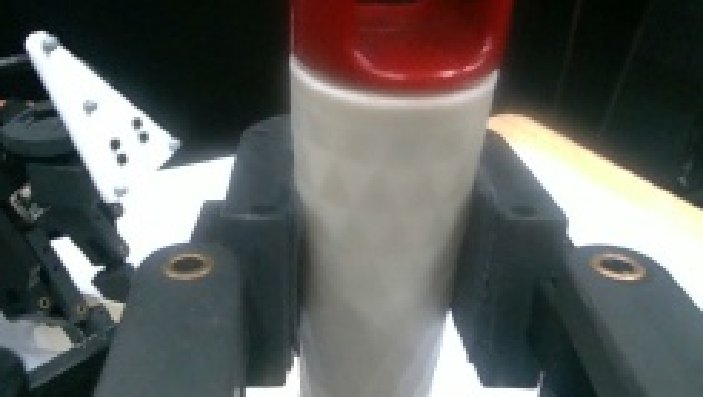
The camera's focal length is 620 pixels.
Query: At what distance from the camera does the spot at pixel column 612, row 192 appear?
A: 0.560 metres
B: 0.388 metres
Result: A: 0.560 metres
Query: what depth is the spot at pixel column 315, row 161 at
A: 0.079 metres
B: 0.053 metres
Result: A: 0.079 metres
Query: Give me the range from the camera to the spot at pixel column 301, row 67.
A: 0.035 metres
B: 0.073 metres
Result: B: 0.073 metres
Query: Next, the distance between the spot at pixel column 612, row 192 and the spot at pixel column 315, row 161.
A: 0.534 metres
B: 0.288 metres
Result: A: 0.534 metres
